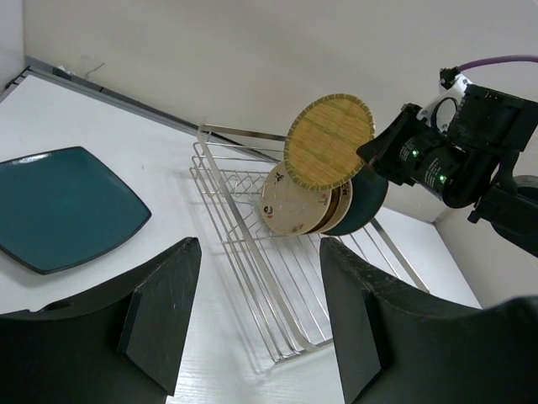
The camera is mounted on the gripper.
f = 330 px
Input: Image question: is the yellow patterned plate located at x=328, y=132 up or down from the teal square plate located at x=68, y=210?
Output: up
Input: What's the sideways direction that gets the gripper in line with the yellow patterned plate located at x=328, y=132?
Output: right
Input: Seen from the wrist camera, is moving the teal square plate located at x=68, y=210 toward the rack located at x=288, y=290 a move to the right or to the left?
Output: right
